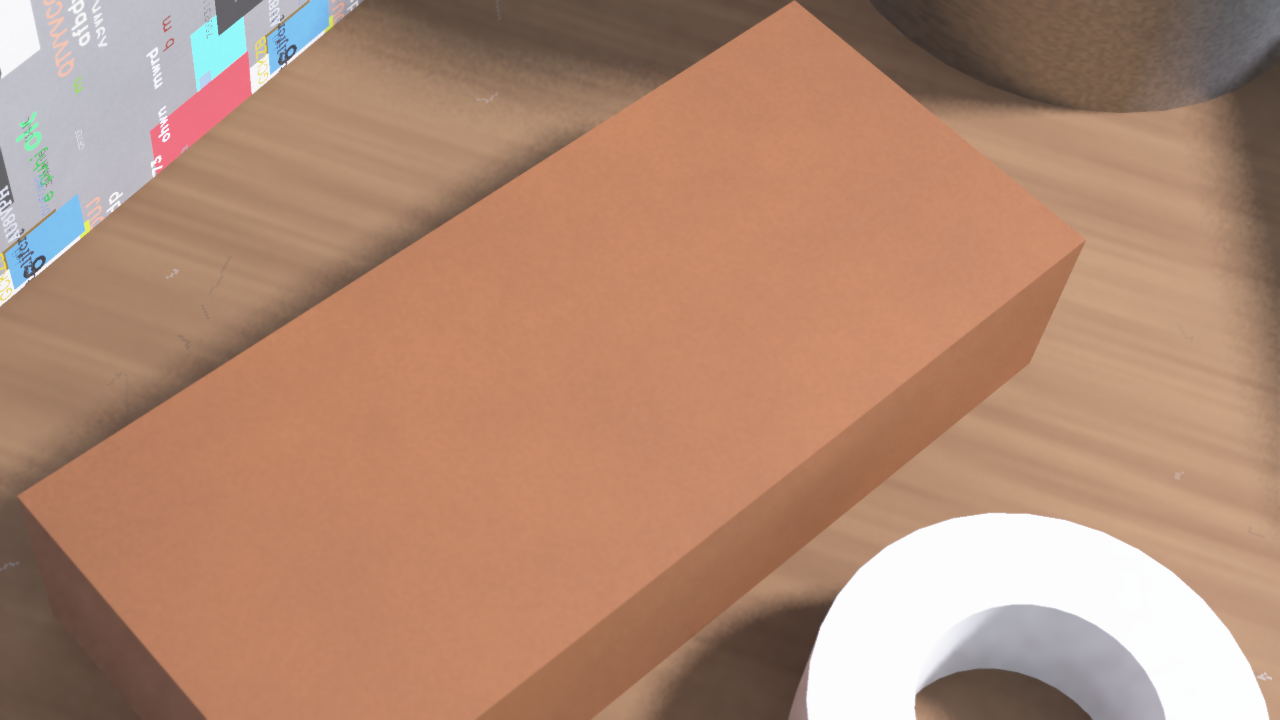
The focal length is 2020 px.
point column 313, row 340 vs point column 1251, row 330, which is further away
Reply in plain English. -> Point column 1251, row 330 is deeper.
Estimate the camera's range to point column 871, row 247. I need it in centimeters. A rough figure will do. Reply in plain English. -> I'd say 27 cm.
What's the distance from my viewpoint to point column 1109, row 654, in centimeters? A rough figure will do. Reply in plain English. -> 26 cm, roughly.
